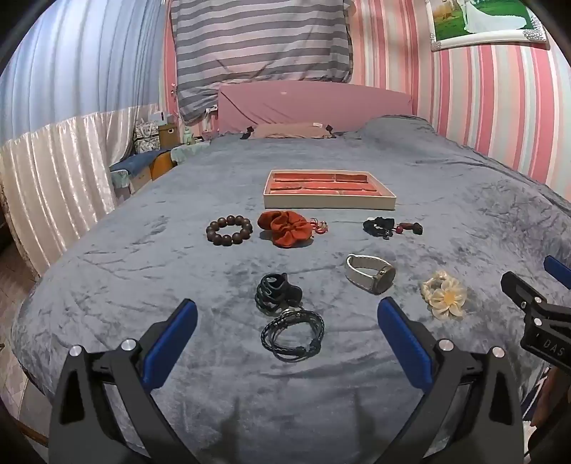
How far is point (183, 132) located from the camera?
2031 millimetres

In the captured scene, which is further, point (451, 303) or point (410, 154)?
point (410, 154)

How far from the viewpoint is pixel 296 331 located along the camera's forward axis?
0.783 feet

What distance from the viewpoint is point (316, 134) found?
1.751 metres

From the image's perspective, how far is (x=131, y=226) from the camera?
17.84 inches

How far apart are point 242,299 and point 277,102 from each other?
2.055 m

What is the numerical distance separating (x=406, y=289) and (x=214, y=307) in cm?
27.6

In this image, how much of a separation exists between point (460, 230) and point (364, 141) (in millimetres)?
1366

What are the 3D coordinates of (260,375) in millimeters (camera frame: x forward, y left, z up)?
(186, 26, -142)

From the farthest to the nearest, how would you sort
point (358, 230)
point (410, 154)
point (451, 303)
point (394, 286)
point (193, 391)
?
1. point (410, 154)
2. point (358, 230)
3. point (394, 286)
4. point (451, 303)
5. point (193, 391)

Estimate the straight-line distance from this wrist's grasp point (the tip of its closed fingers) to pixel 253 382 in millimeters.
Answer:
126

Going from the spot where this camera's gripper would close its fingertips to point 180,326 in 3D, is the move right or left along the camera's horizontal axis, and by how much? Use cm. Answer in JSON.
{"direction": "left", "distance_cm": 4.9}

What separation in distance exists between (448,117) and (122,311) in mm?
2212

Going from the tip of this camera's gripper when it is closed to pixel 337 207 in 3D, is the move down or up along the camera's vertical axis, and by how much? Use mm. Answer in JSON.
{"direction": "up", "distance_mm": 100}

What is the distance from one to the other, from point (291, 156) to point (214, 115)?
146.6 centimetres

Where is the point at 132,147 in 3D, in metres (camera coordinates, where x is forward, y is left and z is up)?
(1.663, 1.532, 0.859)

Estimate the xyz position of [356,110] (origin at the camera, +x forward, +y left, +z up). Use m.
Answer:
(1.825, -0.684, 1.202)

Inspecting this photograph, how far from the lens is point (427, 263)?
334 mm

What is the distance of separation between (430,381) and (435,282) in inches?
11.21

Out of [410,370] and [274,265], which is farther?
[274,265]

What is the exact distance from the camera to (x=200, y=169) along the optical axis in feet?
2.904

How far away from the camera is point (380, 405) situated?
14.6cm

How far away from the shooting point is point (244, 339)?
0.225m

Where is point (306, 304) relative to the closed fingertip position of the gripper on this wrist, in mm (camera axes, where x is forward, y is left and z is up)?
(144, -26, -56)

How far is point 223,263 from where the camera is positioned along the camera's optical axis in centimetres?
34.7

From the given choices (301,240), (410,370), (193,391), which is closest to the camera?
(410,370)

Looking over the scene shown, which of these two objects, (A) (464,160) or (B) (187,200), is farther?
(A) (464,160)
